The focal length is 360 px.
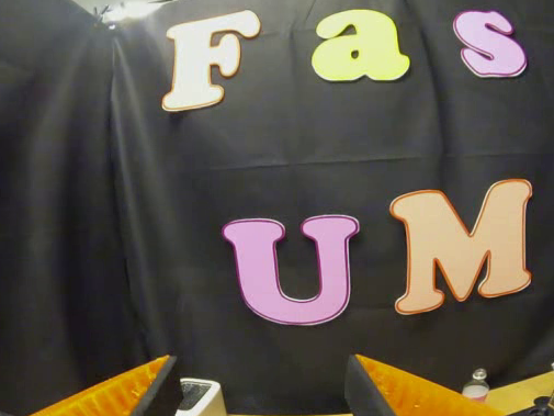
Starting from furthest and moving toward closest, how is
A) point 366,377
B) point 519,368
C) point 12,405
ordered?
point 519,368, point 12,405, point 366,377

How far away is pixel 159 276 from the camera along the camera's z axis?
0.815 meters

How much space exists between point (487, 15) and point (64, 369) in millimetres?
1403

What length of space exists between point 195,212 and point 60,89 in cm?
47.1

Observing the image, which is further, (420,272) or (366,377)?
(420,272)

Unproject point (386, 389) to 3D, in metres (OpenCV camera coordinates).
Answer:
(0.044, 0.080, 0.116)

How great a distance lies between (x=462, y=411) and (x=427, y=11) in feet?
3.229

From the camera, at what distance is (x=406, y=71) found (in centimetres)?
74.8

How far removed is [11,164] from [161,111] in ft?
1.374

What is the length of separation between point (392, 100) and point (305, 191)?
1.040 feet

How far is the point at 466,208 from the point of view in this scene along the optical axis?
70.8 centimetres

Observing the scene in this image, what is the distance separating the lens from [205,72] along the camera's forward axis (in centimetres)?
82.1

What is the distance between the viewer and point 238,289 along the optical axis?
2.611ft

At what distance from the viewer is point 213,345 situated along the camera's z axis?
0.801 metres

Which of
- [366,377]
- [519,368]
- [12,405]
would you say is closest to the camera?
[366,377]

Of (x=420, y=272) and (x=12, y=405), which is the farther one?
(x=420, y=272)

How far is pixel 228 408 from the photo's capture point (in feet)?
2.602

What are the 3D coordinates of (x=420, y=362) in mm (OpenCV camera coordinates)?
(348, 421, 719)

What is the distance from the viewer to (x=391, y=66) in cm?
75.3

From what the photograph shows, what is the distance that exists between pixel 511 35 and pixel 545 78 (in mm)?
166

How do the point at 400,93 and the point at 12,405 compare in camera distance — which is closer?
the point at 12,405

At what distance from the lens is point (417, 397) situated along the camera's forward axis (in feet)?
0.343

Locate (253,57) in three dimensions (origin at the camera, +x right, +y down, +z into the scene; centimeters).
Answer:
(-5.5, -42.5, 80.1)
